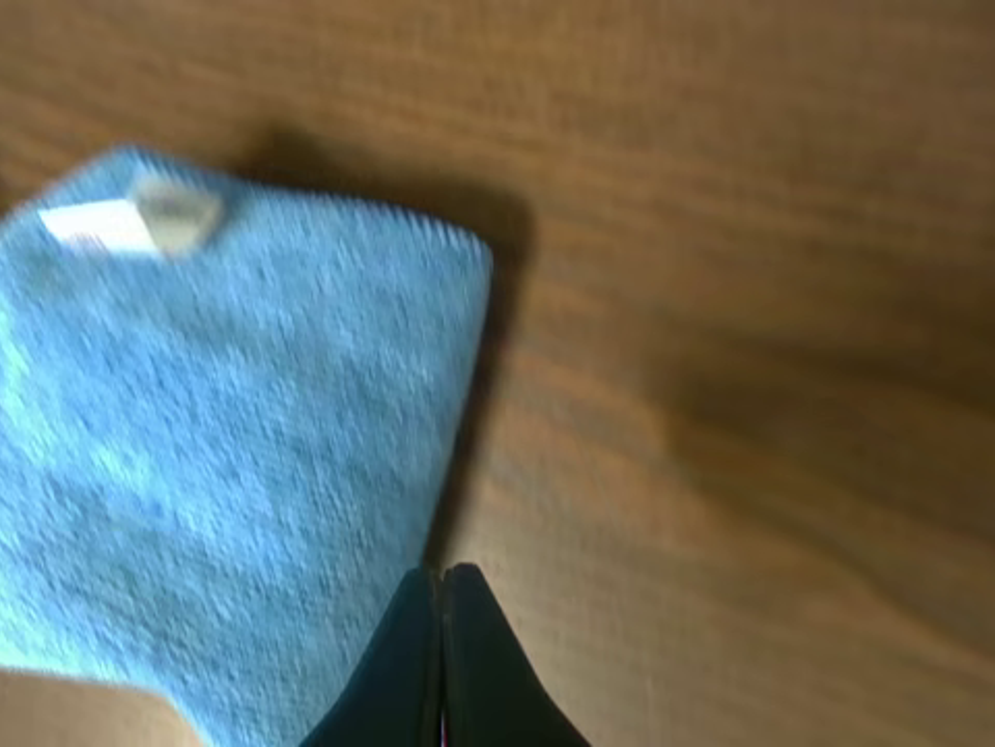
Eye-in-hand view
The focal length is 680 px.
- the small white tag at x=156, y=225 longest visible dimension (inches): 1.4
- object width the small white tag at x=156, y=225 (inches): 0.6
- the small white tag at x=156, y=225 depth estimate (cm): 14.1
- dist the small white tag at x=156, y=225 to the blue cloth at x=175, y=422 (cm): 4.2
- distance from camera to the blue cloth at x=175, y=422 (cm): 14.1
